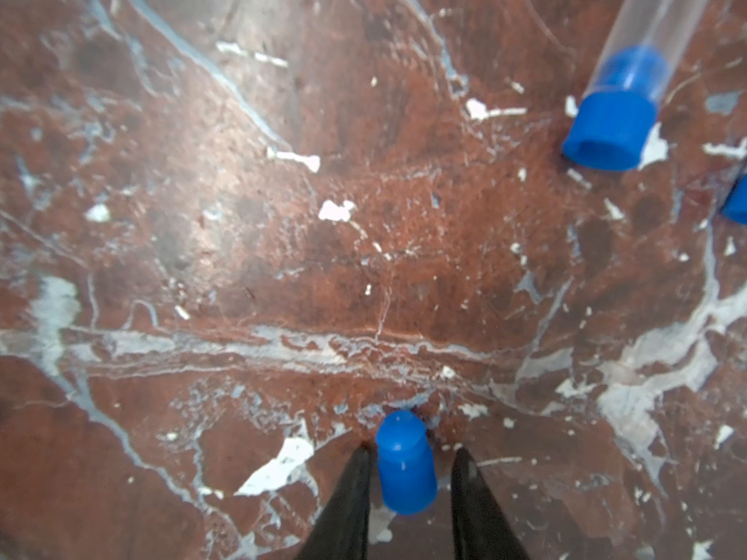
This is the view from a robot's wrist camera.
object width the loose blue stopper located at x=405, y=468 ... 1.6 cm.
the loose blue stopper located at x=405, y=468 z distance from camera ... 8.6 cm.
